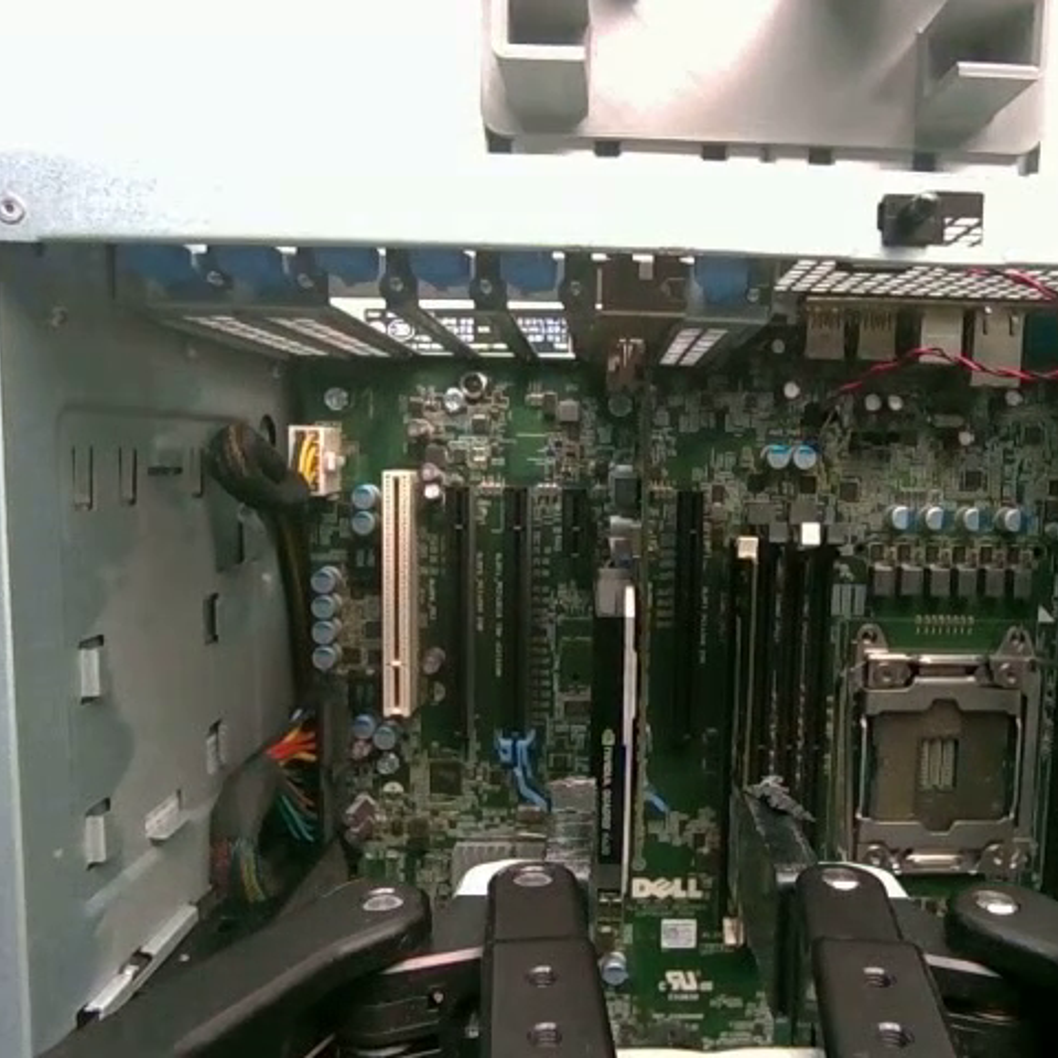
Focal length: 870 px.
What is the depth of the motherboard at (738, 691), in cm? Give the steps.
True size ≈ 26.1 cm
Edge pixels: (348, 711), (1057, 675)
Size in the image = √((1057 - 348)² + (711 - 675)²) = 710 px
Distance from the camera = focal length × true size / size in the image = 870 × 26.1 / 710 = 32.0 cm
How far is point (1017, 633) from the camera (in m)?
0.320
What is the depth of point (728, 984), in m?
0.329
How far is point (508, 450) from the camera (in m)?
0.309
